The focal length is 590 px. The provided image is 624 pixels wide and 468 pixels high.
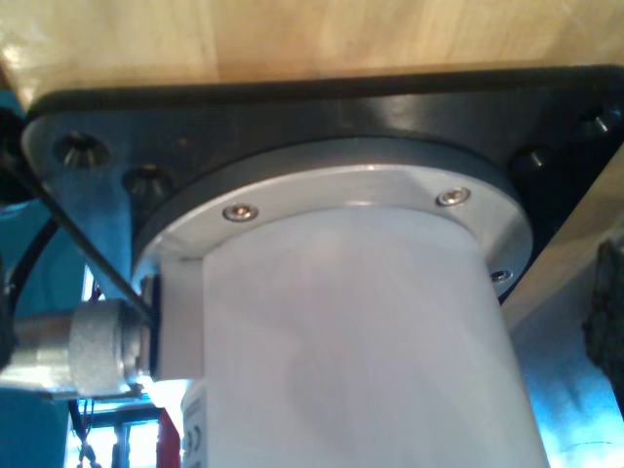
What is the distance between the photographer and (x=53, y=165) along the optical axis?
5.40 inches

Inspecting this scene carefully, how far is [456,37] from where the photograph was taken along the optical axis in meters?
0.127

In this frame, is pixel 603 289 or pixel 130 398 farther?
pixel 130 398

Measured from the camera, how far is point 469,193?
153 millimetres

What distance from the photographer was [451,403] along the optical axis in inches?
5.71

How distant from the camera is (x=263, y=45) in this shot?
0.122 meters

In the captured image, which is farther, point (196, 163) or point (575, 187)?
point (575, 187)

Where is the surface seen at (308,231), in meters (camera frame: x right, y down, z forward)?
(0.000, -0.002, 0.144)

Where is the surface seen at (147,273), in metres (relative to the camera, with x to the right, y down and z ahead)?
(-0.045, 0.010, 0.166)

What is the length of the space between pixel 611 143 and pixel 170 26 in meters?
0.120

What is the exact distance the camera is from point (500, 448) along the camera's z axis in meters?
0.144

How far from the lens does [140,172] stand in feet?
0.470

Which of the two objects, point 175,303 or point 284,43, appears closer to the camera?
point 284,43

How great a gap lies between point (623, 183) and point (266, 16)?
0.426ft

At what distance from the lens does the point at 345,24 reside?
12.0 cm

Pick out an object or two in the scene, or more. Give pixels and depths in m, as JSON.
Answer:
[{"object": "white arm column", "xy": [350, 341], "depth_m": 0.145}, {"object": "black base plate", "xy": [293, 117], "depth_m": 0.133}]

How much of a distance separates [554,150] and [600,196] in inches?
1.69

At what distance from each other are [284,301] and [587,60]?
93 mm
